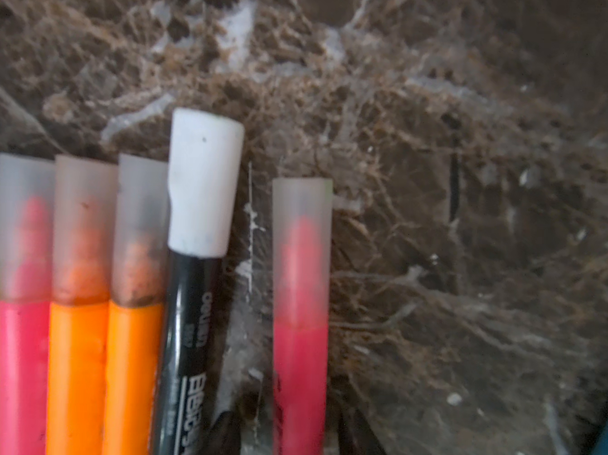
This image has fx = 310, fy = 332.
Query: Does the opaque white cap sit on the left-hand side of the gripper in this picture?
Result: Yes
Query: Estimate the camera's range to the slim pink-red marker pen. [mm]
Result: 78 mm
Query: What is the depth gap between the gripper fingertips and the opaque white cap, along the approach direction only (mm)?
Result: 8 mm
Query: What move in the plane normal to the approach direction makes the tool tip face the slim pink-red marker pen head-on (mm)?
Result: Right by 2 mm / up by 30 mm
